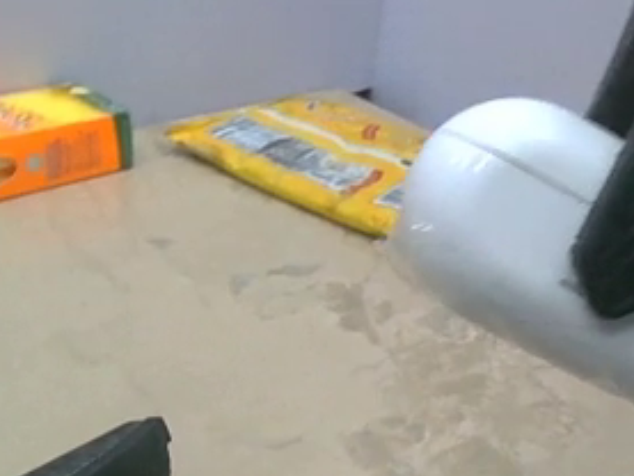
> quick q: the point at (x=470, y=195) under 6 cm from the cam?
No
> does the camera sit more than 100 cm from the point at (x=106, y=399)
No
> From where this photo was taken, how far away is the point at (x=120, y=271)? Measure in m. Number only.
0.605
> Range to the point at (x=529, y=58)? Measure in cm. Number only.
83.1
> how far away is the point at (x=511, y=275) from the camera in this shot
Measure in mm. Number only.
141
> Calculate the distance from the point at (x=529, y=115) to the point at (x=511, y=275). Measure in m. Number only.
0.027
